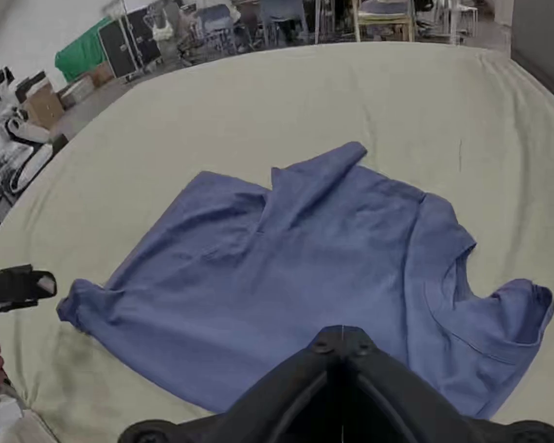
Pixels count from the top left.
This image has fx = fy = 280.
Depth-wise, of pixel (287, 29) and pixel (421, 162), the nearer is pixel (421, 162).
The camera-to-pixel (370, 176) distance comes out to 40 centimeters.
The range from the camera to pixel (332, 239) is 35 centimeters.
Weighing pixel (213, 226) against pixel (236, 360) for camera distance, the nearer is pixel (236, 360).
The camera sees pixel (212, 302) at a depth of 34 centimeters.
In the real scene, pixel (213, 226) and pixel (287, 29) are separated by 386 centimeters, point to point.
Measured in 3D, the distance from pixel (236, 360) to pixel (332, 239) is 19 centimeters.
